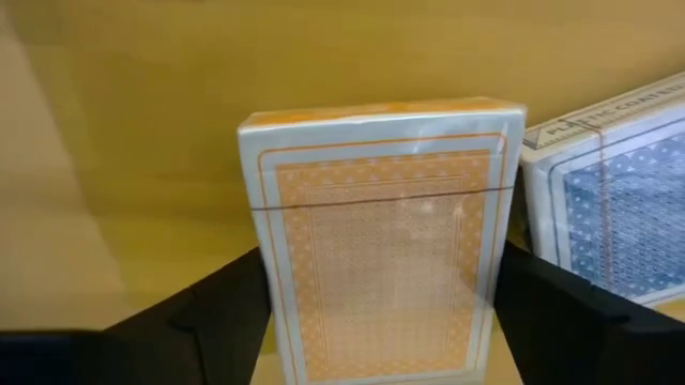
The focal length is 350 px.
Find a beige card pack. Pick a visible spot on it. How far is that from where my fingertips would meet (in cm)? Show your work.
Where the fingertips would meet: at (377, 256), depth ~ 11.0 cm
Beige card pack: at (381, 235), depth ~ 8.4 cm
Ahead = object depth - fingertip depth = 8.4 - 11.0 = -2.6 cm
Right of the fingertips ~ -0.1 cm
Down from the fingertips ~ -0.9 cm
Distance = sqrt(ahead**2 + right**2 + down**2) = sqrt((-2.6)**2 + (-0.1)**2 + (-0.9)**2) = 2.8 cm
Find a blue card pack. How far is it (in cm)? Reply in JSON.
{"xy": [610, 203], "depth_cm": 9.1}
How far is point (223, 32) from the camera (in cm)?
8.7
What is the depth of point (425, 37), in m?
0.090
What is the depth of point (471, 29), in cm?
9.0
